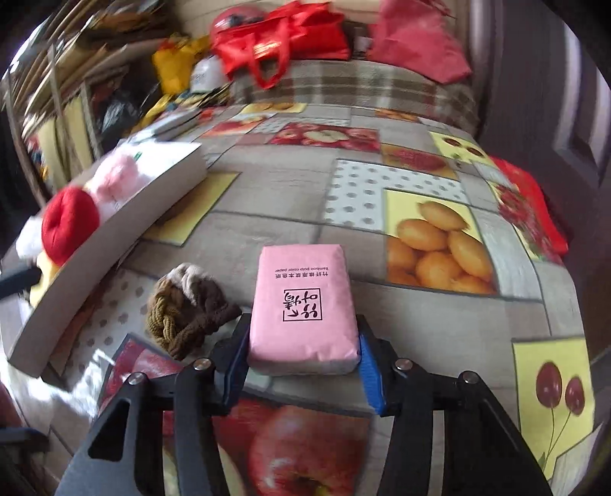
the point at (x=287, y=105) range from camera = 482 millimeters
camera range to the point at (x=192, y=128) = 427 millimeters
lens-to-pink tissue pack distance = 105 millimeters
